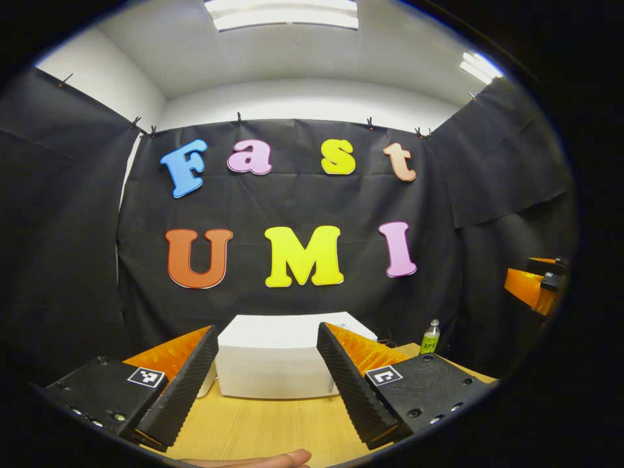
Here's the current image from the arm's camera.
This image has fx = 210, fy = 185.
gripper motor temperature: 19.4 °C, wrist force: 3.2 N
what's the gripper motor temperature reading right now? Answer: 19.4 °C
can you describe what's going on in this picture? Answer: a two-fingered black and orange gripper is pointed at a wooden table with a white boxy object on it and a bottle off to the right. behind it, black cloth hangs on the walls with big colorful letters spelling "fast umi". part of someone's hand shows at the bottom edge.
What is the depth value of the point at (272, 364)? Answer: About 0.38 metres
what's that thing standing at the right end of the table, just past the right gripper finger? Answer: a bottle with a green label
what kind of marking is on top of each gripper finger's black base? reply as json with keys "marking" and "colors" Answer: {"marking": "square fiducial-style tag", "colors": ["black", "white"]}
